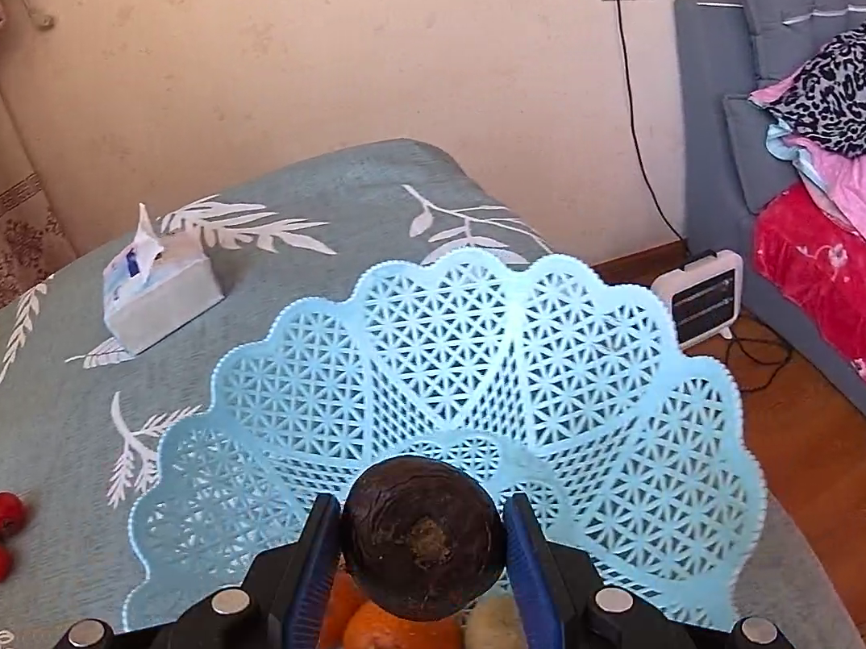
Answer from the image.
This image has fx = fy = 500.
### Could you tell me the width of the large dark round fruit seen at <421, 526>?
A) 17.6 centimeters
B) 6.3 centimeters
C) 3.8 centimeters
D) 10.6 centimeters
C)

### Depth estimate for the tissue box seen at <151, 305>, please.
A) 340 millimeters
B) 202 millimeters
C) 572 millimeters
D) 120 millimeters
A)

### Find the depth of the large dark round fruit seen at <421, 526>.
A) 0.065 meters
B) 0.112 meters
B)

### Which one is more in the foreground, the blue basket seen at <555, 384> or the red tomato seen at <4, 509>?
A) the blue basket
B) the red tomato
A)

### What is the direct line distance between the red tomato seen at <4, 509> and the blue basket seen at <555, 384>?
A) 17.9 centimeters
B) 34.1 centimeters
B)

